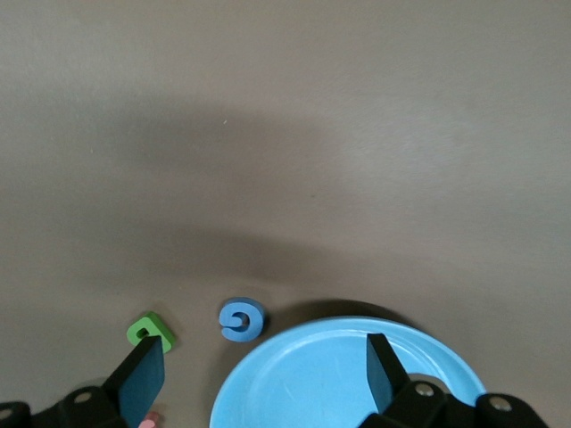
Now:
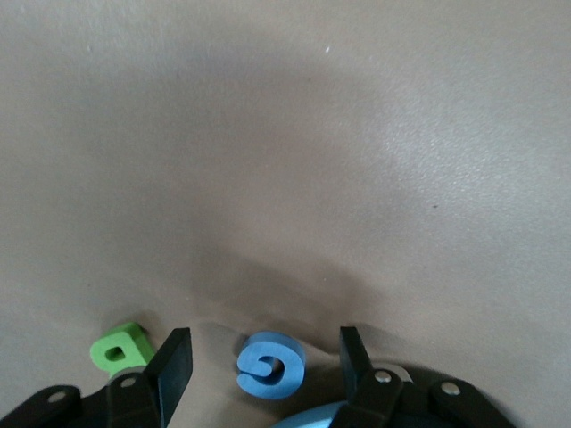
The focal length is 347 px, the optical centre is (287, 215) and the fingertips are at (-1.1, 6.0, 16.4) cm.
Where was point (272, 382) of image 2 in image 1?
[244, 329]
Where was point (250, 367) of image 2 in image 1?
[227, 322]
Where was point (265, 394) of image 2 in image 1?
[241, 338]
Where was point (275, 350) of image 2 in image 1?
[240, 307]
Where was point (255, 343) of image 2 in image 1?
[227, 305]
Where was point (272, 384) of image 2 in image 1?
[244, 331]
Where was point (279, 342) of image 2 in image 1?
[242, 302]
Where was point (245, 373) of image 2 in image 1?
[226, 327]
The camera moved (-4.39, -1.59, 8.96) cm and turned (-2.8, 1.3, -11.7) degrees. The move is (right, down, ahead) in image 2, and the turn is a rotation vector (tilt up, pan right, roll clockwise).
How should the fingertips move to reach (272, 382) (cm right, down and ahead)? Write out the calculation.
Match in image 1: (244, 329)
Lens distortion: small
Without the rotation = (244, 329) rotated by (2.8, -1.3, 11.7) degrees = (216, 299)
Disparity in y = 299 - 382 = -83 px
Pixels from centre = 299 - 215 = 84 px
Depth = (focal length * move down - pixels from centre * move ahead) / disparity = (347 * (-1.59) - 84 * 8.96) / (-83) = (-551.73 - 752.64) / (-83) = -1304.37 / (-83) = 15.7 cm
Right of the camera = (x - centre x) * depth / focal length = (272 - 287) * 15.7 / 347 = -0.7 cm
Down from the camera = (y - centre y) * depth / focal length = (382 - 215) * 15.7 / 347 = 7.6 cm
Offset = (right, down, depth) - fingertips = (-0.7, 7.6, 15.7) - (-1.1, 6.0, 16.4) = (0.4, 1.6, -0.7) cm
Between the fingers? maybe
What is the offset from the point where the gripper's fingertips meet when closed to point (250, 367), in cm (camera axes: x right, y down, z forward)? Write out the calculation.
Match in image 1: (227, 322)
Lens distortion: small
Without the rotation = (227, 322) rotated by (2.8, -1.3, 11.7) degrees = (201, 289)
Disparity in y = 289 - 367 = -78 px
Pixels from centre = 289 - 215 = 74 px
Depth = (focal length * move down - pixels from centre * move ahead) / disparity = (347 * (-1.59) - 74 * 8.96) / (-78) = (-551.73 - 663.04) / (-78) = -1214.77 / (-78) = 15.6 cm
Right of the camera = (x - centre x) * depth / focal length = (250 - 287) * 15.6 / 347 = -1.7 cm
Down from the camera = (y - centre y) * depth / focal length = (367 - 215) * 15.6 / 347 = 6.8 cm
Offset = (right, down, depth) - fingertips = (-1.7, 6.8, 15.6) - (-1.1, 6.0, 16.4) = (-0.6, 0.8, -0.8) cm
Between the fingers? yes
